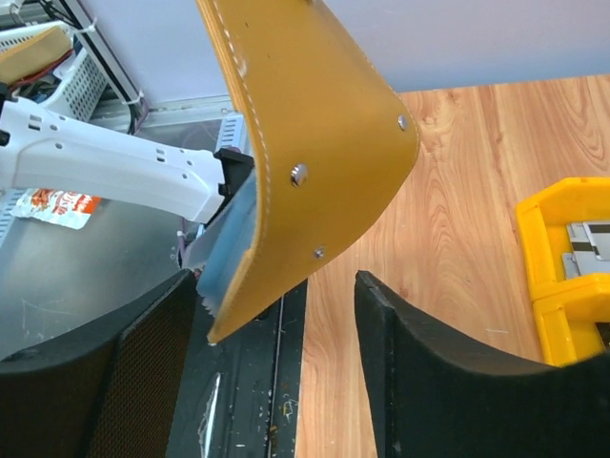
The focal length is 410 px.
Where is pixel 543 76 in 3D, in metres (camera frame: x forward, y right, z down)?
(0.648, 0.373, -0.238)

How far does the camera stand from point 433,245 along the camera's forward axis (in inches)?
20.14

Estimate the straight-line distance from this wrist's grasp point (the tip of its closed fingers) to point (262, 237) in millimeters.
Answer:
50

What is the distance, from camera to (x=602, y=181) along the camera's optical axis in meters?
0.432

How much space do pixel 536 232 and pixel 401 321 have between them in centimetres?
42.6

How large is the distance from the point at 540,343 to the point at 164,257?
1.524 ft

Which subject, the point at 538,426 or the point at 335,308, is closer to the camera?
the point at 538,426

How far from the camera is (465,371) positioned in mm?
59

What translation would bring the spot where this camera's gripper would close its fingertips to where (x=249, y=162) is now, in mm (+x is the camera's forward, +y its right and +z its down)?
(299, -51, -91)

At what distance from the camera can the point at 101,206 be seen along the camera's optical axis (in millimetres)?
638

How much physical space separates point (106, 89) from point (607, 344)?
2.876ft

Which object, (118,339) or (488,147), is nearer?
(118,339)

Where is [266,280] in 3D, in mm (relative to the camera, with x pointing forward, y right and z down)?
(115, -11, 14)

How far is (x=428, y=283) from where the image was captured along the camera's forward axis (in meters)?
0.487

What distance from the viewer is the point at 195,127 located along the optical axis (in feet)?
2.287

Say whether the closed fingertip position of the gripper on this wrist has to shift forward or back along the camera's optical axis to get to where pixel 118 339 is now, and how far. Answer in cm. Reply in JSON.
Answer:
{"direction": "back", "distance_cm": 6.6}

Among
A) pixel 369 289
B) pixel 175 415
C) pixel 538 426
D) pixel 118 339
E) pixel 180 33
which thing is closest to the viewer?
pixel 538 426

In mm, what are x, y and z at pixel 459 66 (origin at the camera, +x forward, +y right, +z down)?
(644, 241, -254)

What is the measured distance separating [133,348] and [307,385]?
393mm

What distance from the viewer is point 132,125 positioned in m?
0.719

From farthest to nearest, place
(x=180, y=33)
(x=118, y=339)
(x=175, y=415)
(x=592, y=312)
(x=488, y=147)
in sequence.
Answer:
(x=180, y=33), (x=488, y=147), (x=175, y=415), (x=592, y=312), (x=118, y=339)

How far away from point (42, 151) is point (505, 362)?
1.158 ft

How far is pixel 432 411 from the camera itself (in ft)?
0.221

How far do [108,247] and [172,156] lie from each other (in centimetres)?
27.7

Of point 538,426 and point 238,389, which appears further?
point 238,389

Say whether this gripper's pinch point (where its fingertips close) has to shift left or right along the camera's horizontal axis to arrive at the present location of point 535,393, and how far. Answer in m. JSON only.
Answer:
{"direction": "right", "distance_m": 0.036}

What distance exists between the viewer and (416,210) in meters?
0.542
